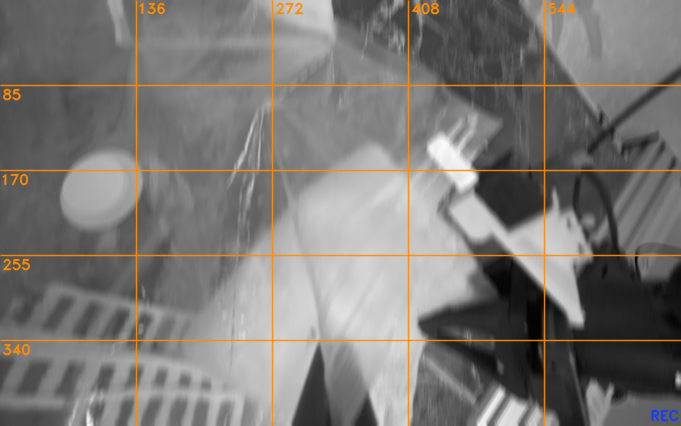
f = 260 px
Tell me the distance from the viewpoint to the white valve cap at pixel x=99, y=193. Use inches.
7.7 in

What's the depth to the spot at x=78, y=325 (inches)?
7.2 in

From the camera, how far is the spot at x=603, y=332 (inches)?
5.8 in

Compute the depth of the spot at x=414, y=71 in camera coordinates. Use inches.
12.0 in

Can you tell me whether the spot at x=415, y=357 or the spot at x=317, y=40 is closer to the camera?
The spot at x=415, y=357

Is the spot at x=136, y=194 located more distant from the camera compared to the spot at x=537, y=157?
No

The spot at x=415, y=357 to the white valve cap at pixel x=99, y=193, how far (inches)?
10.4 in

